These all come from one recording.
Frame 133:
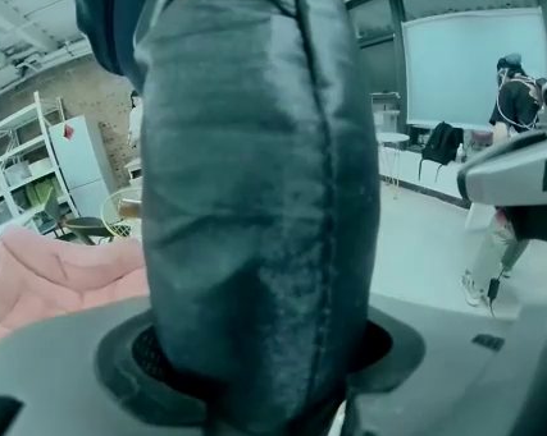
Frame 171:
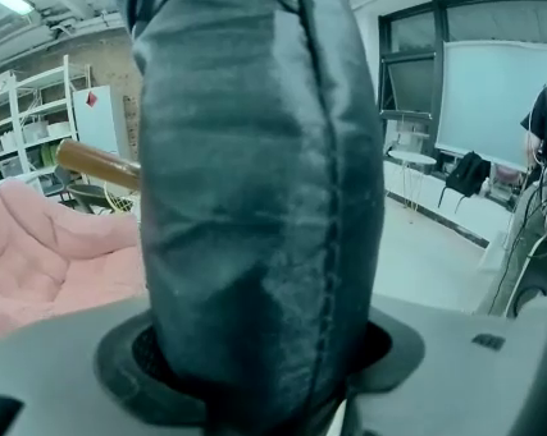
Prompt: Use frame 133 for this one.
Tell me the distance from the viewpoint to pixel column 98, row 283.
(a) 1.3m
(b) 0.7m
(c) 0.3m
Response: b

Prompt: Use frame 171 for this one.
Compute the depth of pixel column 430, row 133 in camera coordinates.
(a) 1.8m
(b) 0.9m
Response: a

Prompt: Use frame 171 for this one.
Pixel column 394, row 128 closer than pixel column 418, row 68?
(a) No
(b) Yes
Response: a

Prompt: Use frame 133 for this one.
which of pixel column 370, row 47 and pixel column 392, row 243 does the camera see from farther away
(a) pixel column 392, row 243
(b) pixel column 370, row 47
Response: b

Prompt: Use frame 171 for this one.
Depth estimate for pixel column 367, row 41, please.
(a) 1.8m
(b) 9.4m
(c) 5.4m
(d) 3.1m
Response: a

